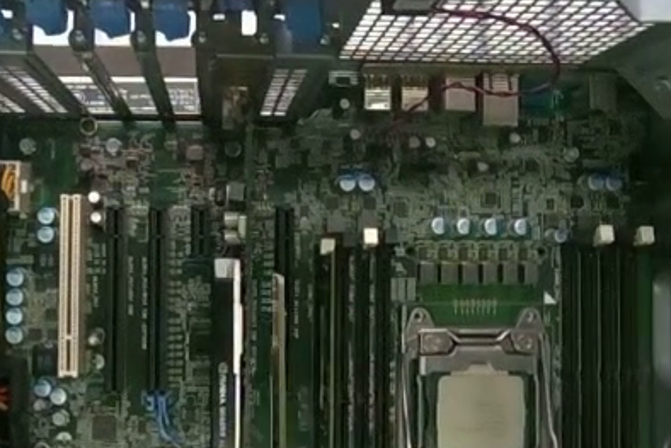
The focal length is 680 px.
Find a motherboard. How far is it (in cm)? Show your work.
Location: (373, 295)
Endpoints: (32, 379), (644, 341)
Span in pixels = √((644 − 32)² + (379 − 341)²) = 613 px
Actual span ≈ 30.3 cm
Depth = focal length × actual span ÷ span in pixels = 680 × 30.3 ÷ 613 = 33.6 cm
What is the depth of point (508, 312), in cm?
33.6
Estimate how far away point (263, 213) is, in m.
0.334
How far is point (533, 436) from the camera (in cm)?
32.9
